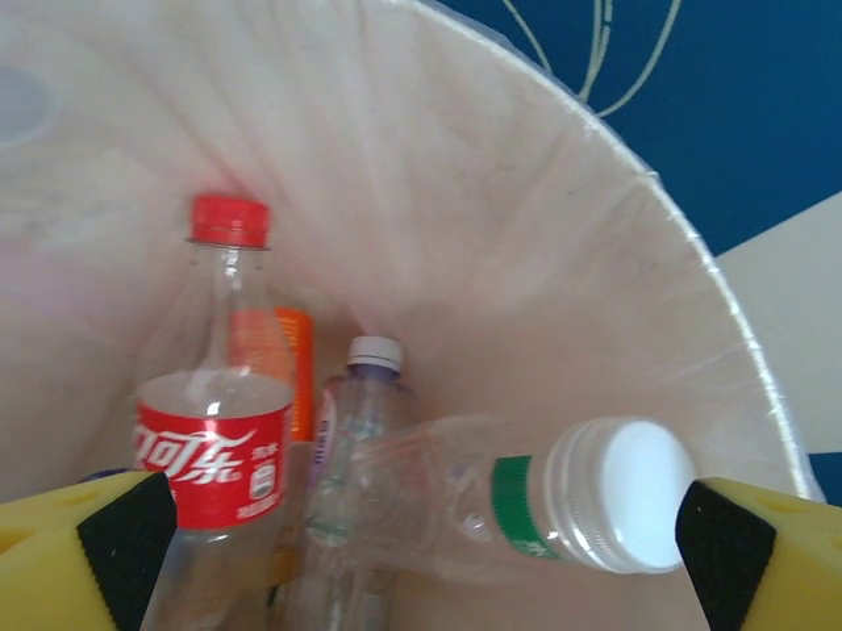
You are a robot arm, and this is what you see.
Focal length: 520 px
**Question:** Give me the fingertip distance to the red-labelled bottle. [centimetres]
**Answer:** 13

**Question:** How far in front of the end effector tip, along its axis, is the bin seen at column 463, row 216, in centimetres?
**Answer:** 11

**Question:** Identify whether the end effector should move up or down in the wrist image to point at the bin.
**Answer:** up

**Question:** In this picture, the bin is left of the gripper or right?
**Answer:** right

